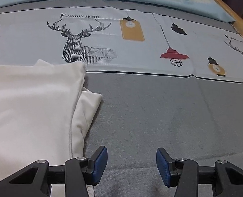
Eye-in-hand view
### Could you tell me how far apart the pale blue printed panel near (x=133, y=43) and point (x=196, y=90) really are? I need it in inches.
Around 7.7 inches

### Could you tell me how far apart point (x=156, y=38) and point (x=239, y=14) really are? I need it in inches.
Around 38.4 inches

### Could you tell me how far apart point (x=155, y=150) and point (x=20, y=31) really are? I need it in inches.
Around 18.2 inches

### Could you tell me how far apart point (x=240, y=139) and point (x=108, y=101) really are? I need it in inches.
Around 11.1 inches

